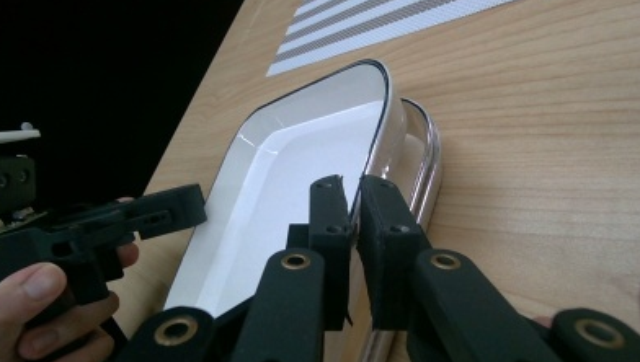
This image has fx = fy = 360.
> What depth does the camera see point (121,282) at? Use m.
0.374 m
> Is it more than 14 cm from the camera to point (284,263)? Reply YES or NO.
NO
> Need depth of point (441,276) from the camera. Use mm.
63 mm
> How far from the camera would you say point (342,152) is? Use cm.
17.5 cm
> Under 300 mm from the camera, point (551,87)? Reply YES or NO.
YES
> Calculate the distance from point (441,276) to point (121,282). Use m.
0.398 m
